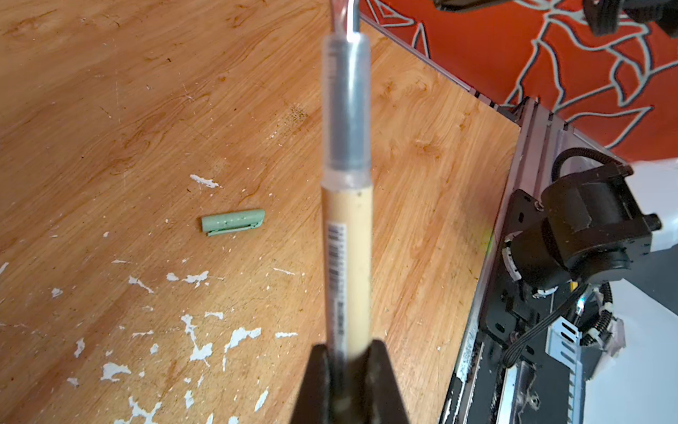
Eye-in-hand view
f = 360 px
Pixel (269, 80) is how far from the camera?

roughly 0.444 meters

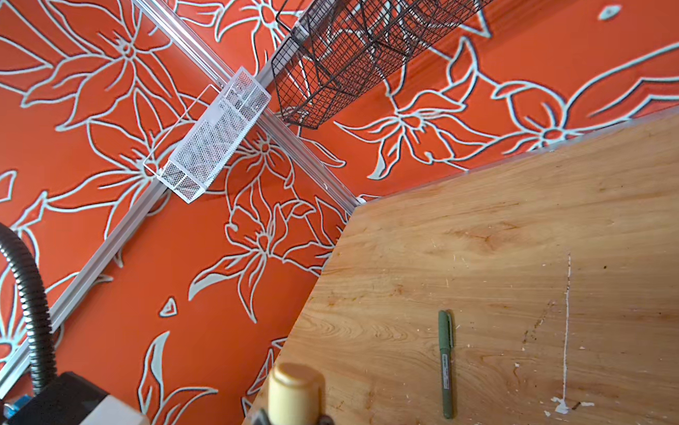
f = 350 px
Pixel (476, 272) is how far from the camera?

roughly 0.534 meters

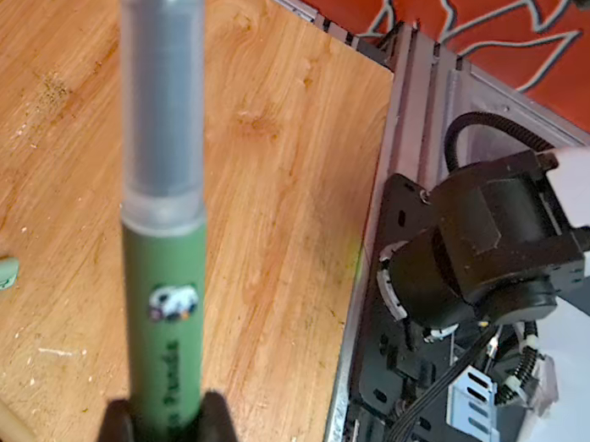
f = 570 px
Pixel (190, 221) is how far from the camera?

roughly 0.080 meters

